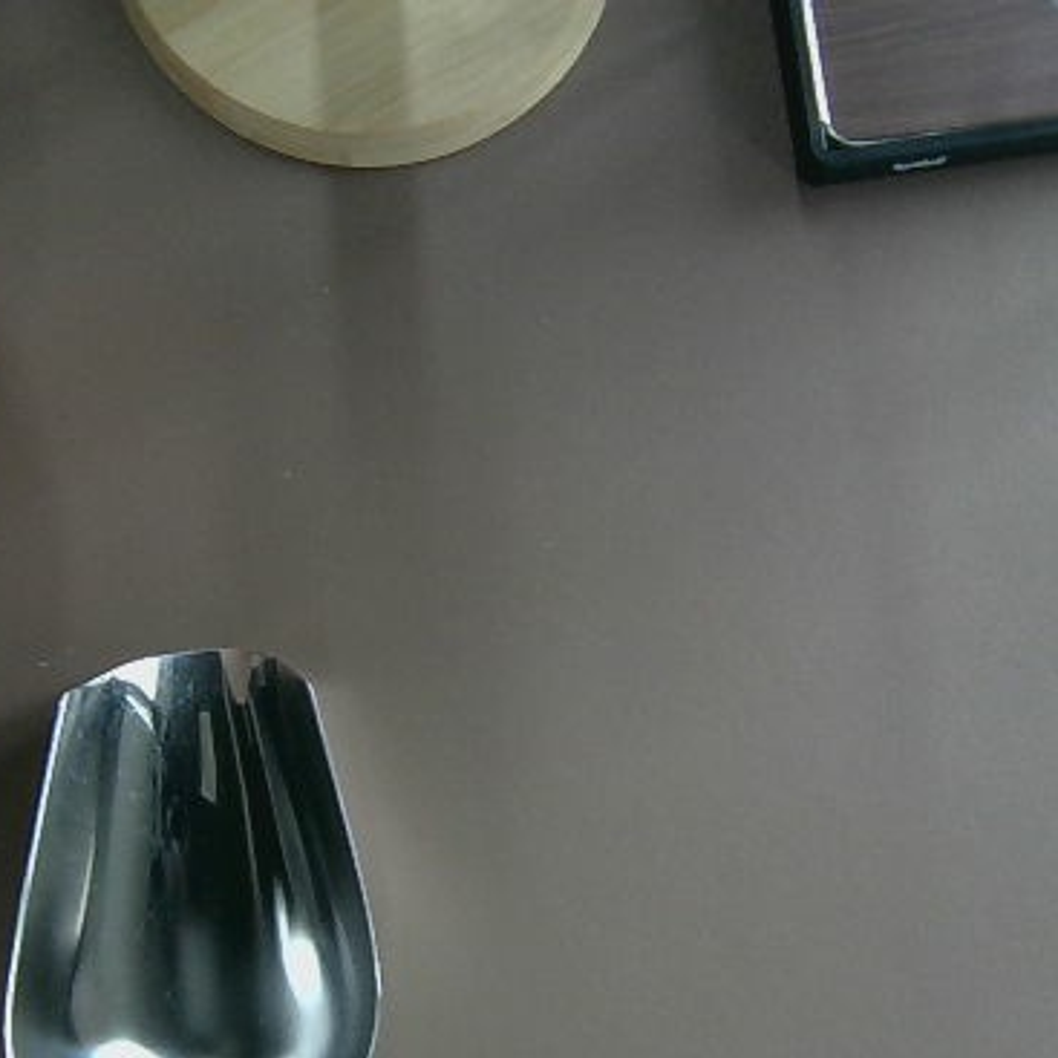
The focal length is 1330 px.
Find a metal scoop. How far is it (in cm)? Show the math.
Position in the image: (197, 972)
Edge pixels: (11, 984), (372, 1042)
Apparent span = sqrt((372 - 11)^2 + (1042 - 984)^2) = 366 px
Physical span: about 9.7 cm
Depth = focal length * physical span / apparent span = 1330 * 9.7 / 366 = 35.2 cm
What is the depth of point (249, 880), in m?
0.368
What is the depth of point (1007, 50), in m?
0.399
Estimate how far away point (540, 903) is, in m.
0.393
